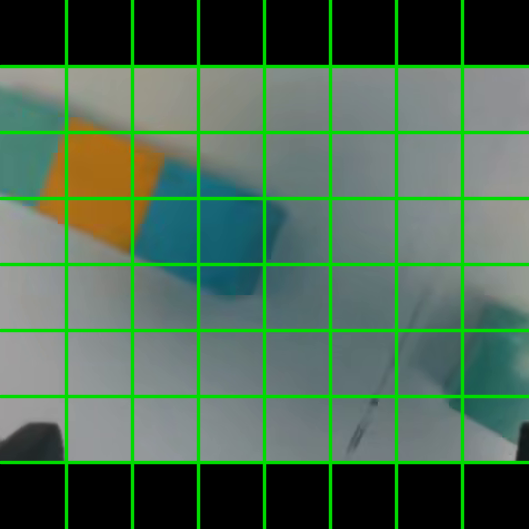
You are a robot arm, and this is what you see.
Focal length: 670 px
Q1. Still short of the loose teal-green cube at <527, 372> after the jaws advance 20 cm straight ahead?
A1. no

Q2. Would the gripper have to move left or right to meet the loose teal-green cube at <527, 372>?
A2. right

